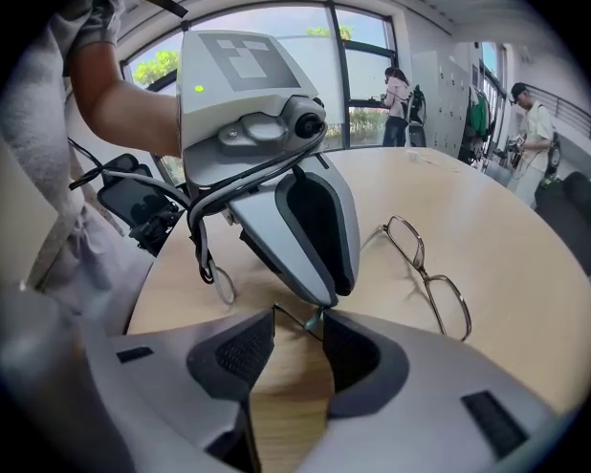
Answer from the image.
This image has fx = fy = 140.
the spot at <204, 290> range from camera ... 0.156 metres
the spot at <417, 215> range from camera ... 0.185 metres
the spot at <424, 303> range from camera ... 0.101 metres
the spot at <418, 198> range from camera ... 0.214 metres
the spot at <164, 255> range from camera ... 0.221 metres
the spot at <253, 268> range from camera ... 0.171 metres
